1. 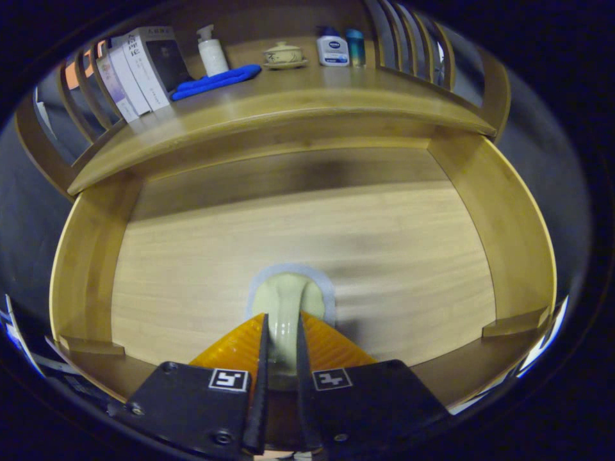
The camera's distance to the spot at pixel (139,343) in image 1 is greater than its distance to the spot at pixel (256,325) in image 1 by 2.0cm.
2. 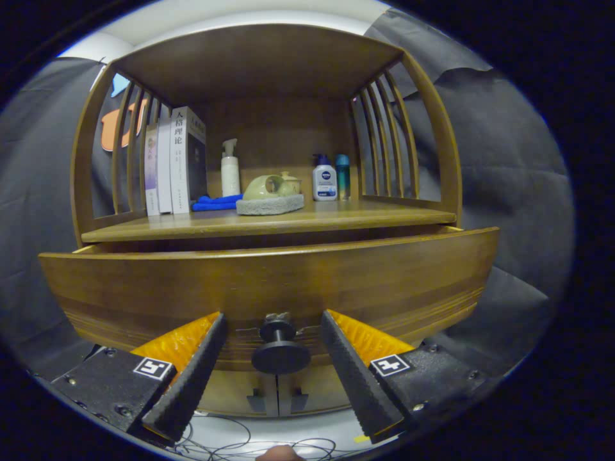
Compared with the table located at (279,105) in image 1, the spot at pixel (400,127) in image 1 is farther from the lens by 10.6cm.
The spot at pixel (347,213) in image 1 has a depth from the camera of 22.9cm.
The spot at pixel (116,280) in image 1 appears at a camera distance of 18.2cm.
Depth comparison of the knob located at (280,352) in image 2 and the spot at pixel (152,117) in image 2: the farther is the spot at pixel (152,117) in image 2.
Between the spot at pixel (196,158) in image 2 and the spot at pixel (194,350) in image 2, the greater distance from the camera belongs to the spot at pixel (196,158) in image 2.
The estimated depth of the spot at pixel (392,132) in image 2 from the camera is 35.6cm.
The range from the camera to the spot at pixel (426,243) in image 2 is 15.1cm.
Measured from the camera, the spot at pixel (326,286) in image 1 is 17.9cm away.
